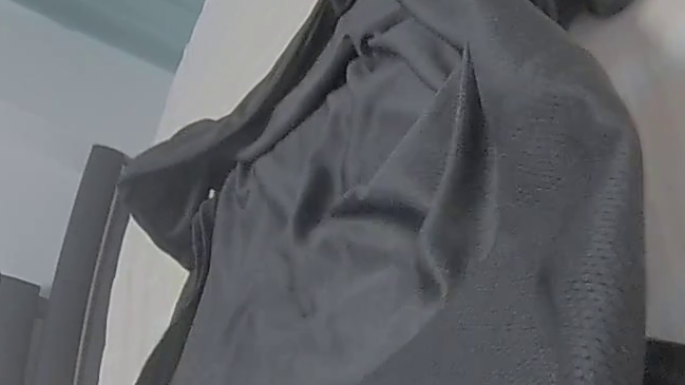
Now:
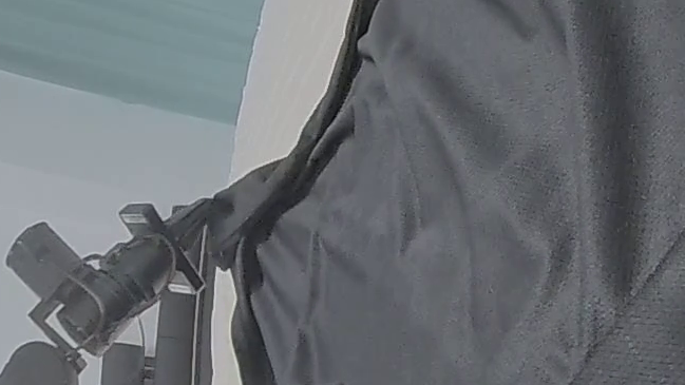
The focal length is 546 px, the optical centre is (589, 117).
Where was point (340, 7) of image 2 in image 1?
[299, 11]
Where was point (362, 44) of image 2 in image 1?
[314, 74]
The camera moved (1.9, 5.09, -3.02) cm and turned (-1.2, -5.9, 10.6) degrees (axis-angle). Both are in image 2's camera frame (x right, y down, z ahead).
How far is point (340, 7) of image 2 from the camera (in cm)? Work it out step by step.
Same point in image 1: (299, 11)
Lens distortion: too large to triangulate
Depth by eye ≈ 53.7 cm
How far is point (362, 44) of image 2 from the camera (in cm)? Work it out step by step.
Same point in image 1: (314, 74)
Lens distortion: too large to triangulate
Depth by eye ≈ 40.3 cm
